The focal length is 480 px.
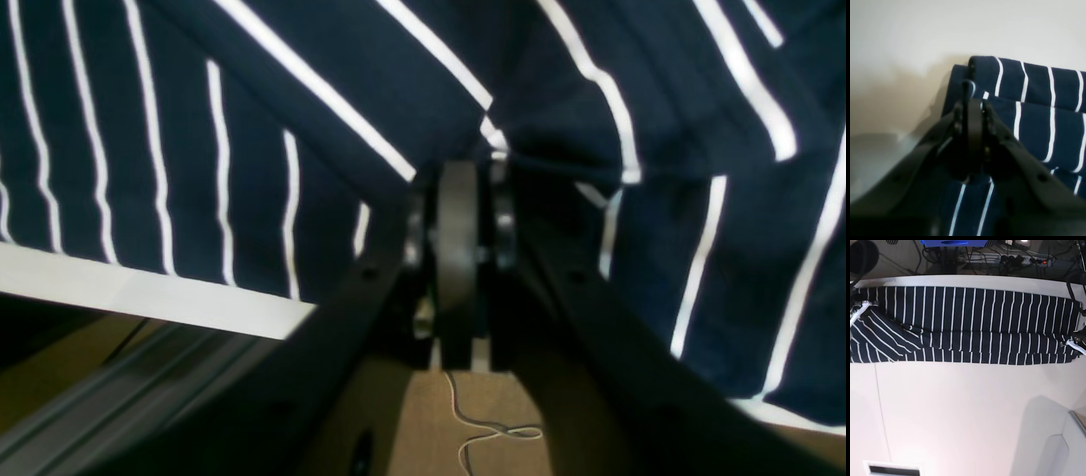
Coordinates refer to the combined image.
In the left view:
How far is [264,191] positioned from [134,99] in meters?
0.058

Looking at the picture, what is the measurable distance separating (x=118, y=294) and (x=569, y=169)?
0.213 m

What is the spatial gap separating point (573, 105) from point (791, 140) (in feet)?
0.179

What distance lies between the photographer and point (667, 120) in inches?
4.59

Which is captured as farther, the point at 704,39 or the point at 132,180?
the point at 132,180

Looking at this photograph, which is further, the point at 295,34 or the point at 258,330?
the point at 258,330

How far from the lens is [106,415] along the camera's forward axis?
0.916ft

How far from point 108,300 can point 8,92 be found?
0.094 m

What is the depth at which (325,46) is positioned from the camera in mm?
153

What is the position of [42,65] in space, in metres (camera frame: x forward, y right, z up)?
(0.191, -0.141, 0.065)

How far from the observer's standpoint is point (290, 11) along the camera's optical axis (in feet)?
0.498

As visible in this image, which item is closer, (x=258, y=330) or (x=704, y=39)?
(x=704, y=39)

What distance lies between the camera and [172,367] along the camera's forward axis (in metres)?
0.307

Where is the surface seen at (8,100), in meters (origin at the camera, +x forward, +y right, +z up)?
(0.203, -0.163, 0.054)

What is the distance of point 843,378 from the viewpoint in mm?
131

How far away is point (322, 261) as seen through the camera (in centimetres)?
18.6

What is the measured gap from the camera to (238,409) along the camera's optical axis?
0.059 m
